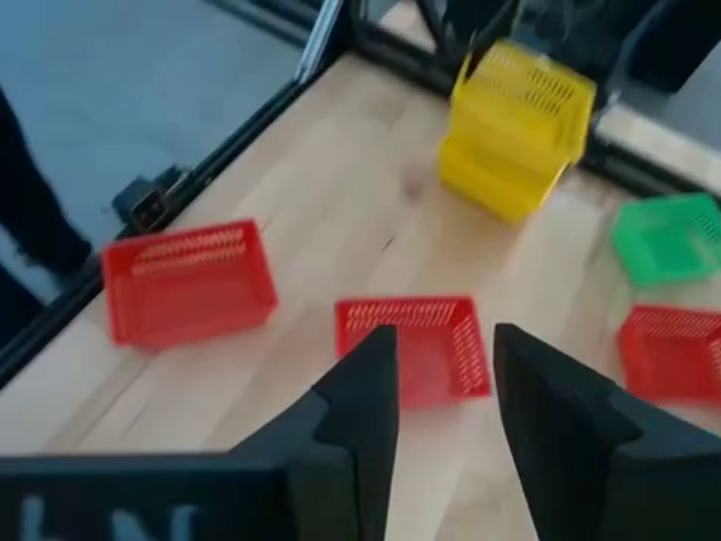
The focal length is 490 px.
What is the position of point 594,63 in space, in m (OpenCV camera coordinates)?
(0.311, -0.276, 0.614)

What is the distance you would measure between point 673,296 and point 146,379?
65.7 cm

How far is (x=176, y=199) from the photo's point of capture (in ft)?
1.997

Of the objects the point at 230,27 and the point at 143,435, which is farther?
the point at 230,27

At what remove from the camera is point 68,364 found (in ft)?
1.667

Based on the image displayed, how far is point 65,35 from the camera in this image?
201.9 cm

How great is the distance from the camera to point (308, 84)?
75.4cm

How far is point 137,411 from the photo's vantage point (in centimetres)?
49.0

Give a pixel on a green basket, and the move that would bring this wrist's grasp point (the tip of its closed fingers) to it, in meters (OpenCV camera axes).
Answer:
(676, 238), offset (0.442, -0.066, 0.556)

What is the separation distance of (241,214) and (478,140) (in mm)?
313

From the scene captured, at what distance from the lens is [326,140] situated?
0.700 m

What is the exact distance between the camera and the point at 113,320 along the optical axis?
47.4cm

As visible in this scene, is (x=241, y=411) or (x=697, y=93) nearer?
(x=241, y=411)

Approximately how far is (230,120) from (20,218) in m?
0.878

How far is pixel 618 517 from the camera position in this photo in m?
0.055

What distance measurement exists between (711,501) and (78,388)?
1.830 feet

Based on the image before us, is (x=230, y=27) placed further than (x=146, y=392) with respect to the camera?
Yes

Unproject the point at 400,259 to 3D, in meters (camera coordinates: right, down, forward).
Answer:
(0.052, -0.014, 0.611)
